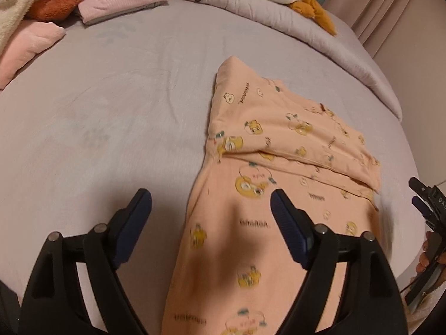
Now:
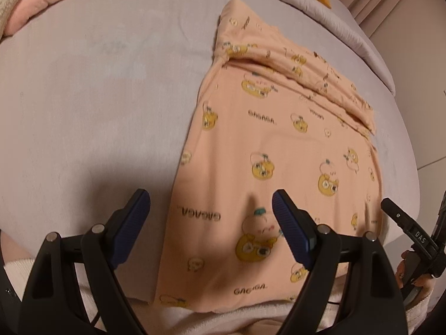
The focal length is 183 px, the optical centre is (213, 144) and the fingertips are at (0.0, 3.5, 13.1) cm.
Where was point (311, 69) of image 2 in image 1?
[316, 136]
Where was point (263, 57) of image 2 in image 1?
[262, 149]
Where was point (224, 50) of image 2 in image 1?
[216, 146]
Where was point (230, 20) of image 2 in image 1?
[225, 95]
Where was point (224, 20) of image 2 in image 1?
[218, 92]
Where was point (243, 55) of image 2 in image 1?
[239, 150]
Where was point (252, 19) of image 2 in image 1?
[251, 84]
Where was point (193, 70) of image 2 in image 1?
[182, 173]
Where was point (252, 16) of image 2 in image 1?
[252, 80]
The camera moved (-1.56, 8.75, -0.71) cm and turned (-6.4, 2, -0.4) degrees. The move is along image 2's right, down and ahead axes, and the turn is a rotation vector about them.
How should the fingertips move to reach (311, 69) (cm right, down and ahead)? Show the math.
Same point in image 1: (316, 136)
Lens distortion: too large to triangulate
Depth by eye ≈ 25.7 cm
Right of the camera ≈ 16.5 cm
Down from the camera ≈ -12.6 cm
Offset = (right, down, depth) − fingertips = (16.5, -12.6, 25.7) − (0.0, 3.5, 13.1) = (16.5, -16.1, 12.6) cm
Between the fingers? no
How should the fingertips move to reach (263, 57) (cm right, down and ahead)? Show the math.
Same point in image 1: (262, 149)
Lens distortion: too large to triangulate
Depth by eye ≈ 19.7 cm
Right of the camera ≈ 6.1 cm
Down from the camera ≈ -10.5 cm
Offset = (right, down, depth) − fingertips = (6.1, -10.5, 19.7) − (0.0, 3.5, 13.1) = (6.1, -14.0, 6.6) cm
Between the fingers? no
